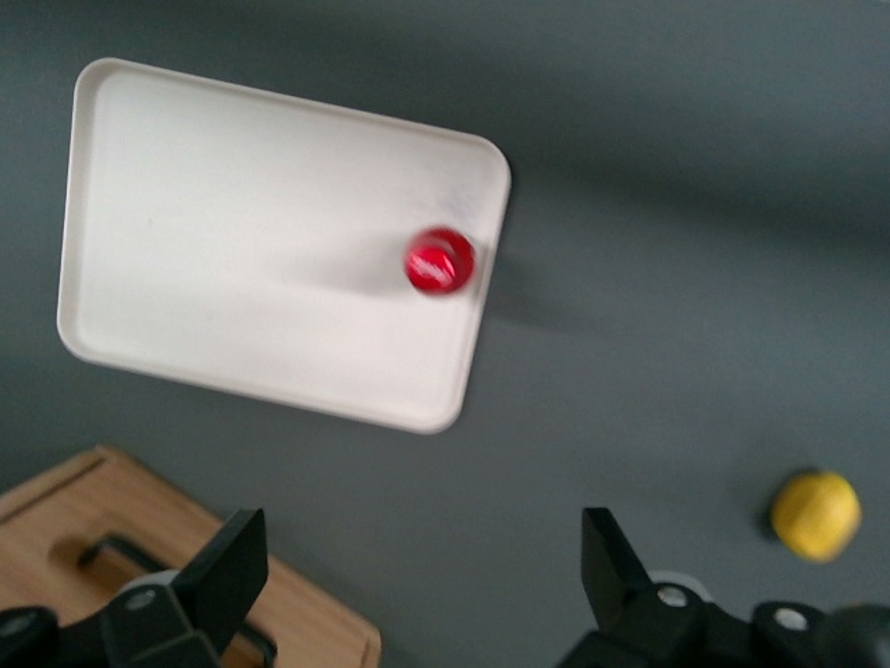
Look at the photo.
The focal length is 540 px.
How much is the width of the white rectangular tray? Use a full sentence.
The span of the white rectangular tray from edge to edge is 27.1 cm.

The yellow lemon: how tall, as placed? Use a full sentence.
As it sits, the yellow lemon is 4.8 cm tall.

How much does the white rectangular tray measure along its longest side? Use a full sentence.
The true length of the white rectangular tray, not its pixel size, is 38.4 cm.

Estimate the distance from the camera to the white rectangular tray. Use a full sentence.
From where the picture was taken, the white rectangular tray is about 48.1 cm away.

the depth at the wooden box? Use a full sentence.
From where the picture was taken, the wooden box is about 41.4 cm away.

